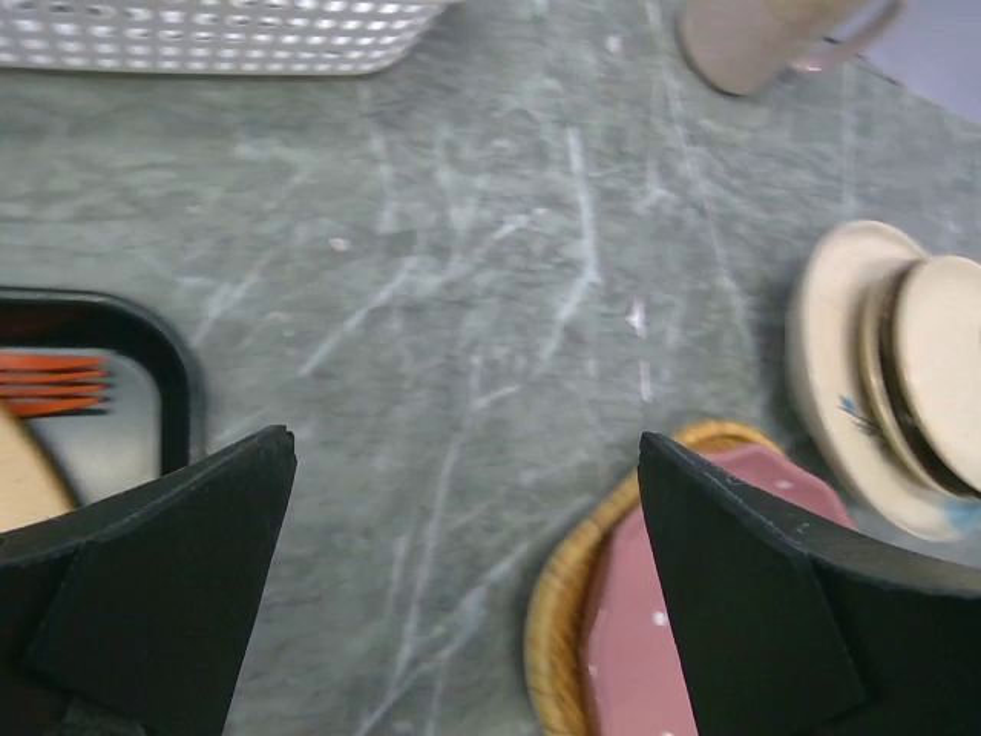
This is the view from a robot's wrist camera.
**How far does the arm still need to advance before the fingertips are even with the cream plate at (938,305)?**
Approx. 19.0 cm.

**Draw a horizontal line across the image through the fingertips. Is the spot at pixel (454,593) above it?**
No.

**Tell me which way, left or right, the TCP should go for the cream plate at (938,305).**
Right, that's it.

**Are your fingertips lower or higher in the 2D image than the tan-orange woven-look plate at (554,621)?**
In the 2D image, the fingertips appear higher than the tan-orange woven-look plate at (554,621).

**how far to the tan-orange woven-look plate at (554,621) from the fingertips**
That's about 14.2 cm.

